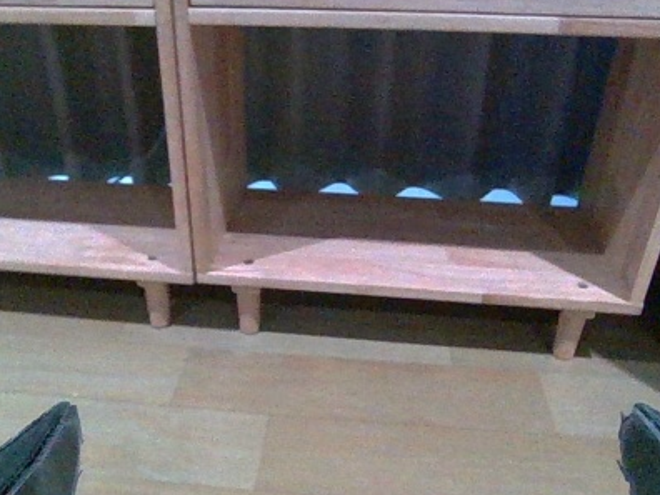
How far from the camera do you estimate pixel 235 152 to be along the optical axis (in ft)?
3.435

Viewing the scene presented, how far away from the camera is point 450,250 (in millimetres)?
1021

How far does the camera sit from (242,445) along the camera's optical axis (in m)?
0.820

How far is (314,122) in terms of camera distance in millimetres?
1140

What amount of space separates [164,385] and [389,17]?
0.559 meters

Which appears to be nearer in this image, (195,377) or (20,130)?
(195,377)

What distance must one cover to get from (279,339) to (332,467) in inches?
9.98

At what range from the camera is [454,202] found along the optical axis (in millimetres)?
1138

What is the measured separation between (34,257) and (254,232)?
0.335 m

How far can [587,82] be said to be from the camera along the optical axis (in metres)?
1.059

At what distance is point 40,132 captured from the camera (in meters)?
1.158

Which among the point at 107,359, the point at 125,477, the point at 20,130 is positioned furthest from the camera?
the point at 20,130

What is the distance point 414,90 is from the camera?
3.627 ft

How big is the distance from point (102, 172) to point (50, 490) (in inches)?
46.26

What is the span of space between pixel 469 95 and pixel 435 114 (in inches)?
2.35

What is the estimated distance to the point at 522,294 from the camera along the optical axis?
0.927 metres

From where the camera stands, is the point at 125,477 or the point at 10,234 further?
the point at 10,234

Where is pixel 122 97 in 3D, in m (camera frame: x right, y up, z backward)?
(-0.352, 0.254, -1.119)

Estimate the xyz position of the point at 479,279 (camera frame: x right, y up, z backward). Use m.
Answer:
(0.212, -0.046, -0.959)

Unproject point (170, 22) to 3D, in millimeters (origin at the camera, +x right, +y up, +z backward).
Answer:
(-184, 259, -767)

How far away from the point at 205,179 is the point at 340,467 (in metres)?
0.422

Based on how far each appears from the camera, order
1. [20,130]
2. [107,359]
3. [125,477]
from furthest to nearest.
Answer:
[20,130], [107,359], [125,477]

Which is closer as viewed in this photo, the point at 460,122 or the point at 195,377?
the point at 195,377
